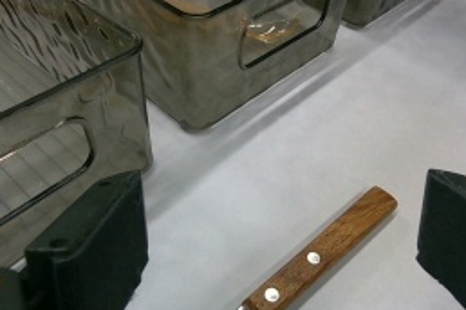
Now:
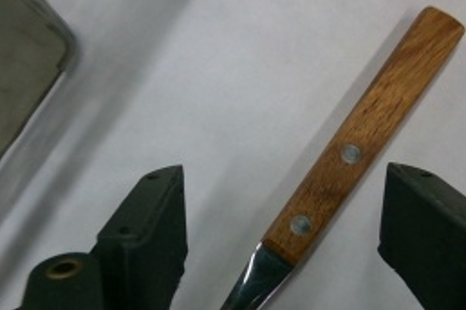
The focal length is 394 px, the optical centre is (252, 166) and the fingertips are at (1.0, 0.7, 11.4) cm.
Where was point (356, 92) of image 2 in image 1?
[323, 227]
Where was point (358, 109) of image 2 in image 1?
[322, 233]
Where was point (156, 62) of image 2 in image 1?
[198, 185]
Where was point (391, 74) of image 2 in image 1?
[346, 217]
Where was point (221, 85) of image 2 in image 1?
[236, 206]
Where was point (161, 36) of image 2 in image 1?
[205, 172]
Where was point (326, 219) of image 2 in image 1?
[291, 296]
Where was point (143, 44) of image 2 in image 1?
[193, 174]
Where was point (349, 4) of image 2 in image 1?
[326, 178]
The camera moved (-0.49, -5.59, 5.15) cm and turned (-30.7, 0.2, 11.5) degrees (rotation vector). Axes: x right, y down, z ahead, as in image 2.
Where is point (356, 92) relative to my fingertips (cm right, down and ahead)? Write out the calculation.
Same point in image 1: (323, 227)
Lens distortion: small
With the camera's turn undone = (323, 227) rotated by (30.7, -0.2, -11.5) degrees = (316, -8)
Shift in y = -8 - 92 = -100 px
Pixels from centre = -8 - 166 = -174 px
Depth = (focal length · move down - pixels from centre · move ahead) / shift = (394 · (-5.59) - (-174) · 5.15) / (-100) = (-2202.46 - (-896.1)) / (-100) = -1306.36 / (-100) = 13.1 cm
Right of the camera = (x - centre x) · depth / focal length = (356 - 252) · 13.1 / 394 = 3.5 cm
Down from the camera = (y - centre y) · depth / focal length = (92 - 166) · 13.1 / 394 = -2.5 cm
From the fingertips = (right, down, depth) - fingertips = (3.5, -2.5, 13.1) - (1.0, 0.7, 11.4) = (2.5, -3.2, 1.7) cm
Between the fingers? no
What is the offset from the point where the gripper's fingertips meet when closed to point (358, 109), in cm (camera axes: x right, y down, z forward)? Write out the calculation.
Same point in image 1: (322, 233)
Lens distortion: small
With the camera's turn undone = (322, 233) rotated by (30.7, -0.2, -11.5) degrees = (315, -1)
Shift in y = -1 - 109 = -110 px
Pixels from centre = -1 - 166 = -167 px
Depth = (focal length · move down - pixels from centre · move ahead) / shift = (394 · (-5.59) - (-167) · 5.15) / (-110) = (-2202.46 - (-860.05)) / (-110) = -1342.41 / (-110) = 12.2 cm
Right of the camera = (x - centre x) · depth / focal length = (358 - 252) · 12.2 / 394 = 3.3 cm
Down from the camera = (y - centre y) · depth / focal length = (109 - 166) · 12.2 / 394 = -1.8 cm
From the fingertips = (right, down, depth) - fingertips = (3.3, -1.8, 12.2) - (1.0, 0.7, 11.4) = (2.3, -2.5, 0.8) cm
Between the fingers? no
